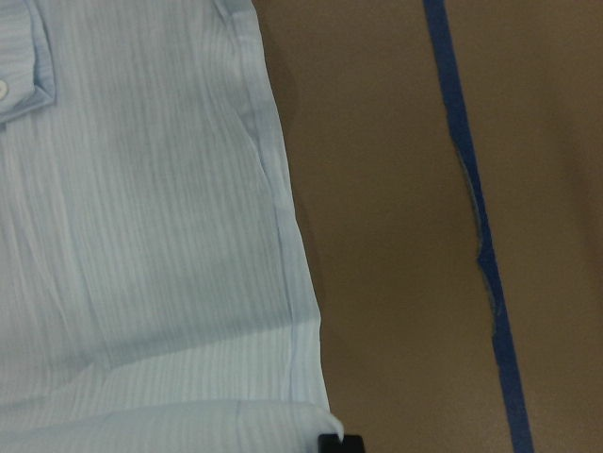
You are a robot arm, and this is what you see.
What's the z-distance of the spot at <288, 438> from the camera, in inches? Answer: About 6.6 inches.
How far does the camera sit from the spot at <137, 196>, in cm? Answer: About 24.1 centimetres.
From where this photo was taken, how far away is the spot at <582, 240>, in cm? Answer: About 21.1 centimetres.
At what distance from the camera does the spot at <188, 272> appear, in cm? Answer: About 23.9 centimetres.
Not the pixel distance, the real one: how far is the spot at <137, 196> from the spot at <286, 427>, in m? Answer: About 0.146 metres.
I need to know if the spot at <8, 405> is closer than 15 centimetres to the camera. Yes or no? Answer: No.
